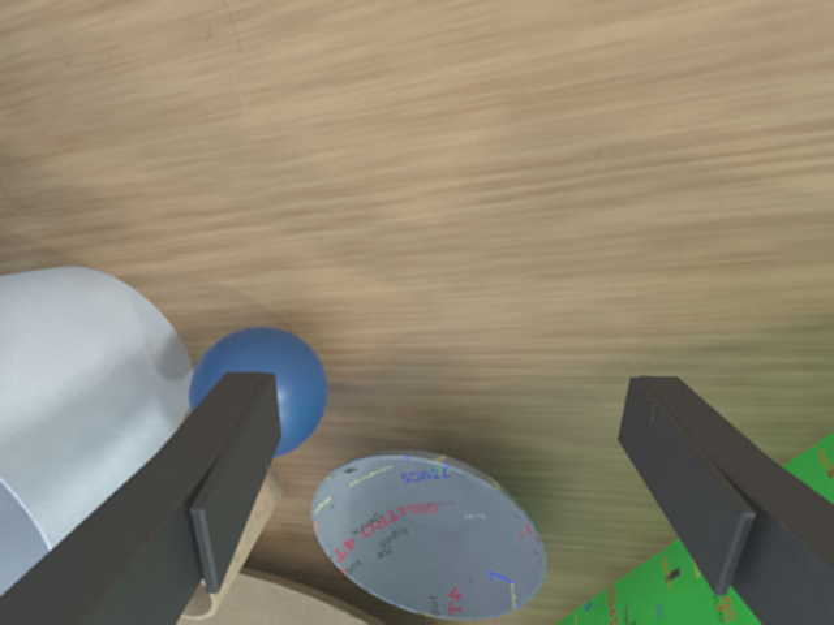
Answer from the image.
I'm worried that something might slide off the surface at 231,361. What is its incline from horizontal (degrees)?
63°

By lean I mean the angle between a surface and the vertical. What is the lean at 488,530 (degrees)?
57°

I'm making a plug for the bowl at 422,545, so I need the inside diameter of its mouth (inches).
3.2 inches

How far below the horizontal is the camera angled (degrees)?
58°

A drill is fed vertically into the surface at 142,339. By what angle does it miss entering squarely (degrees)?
77°

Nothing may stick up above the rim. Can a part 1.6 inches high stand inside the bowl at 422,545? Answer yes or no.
no

